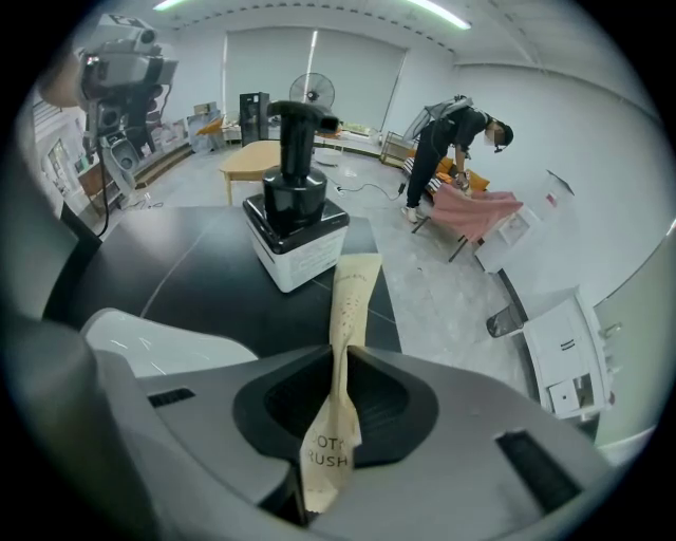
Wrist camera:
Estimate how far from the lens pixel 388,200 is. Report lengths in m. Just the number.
2.05
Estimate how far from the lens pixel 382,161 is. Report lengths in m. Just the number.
3.20
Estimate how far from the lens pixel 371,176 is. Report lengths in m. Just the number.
2.47
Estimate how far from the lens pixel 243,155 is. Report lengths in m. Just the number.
1.12
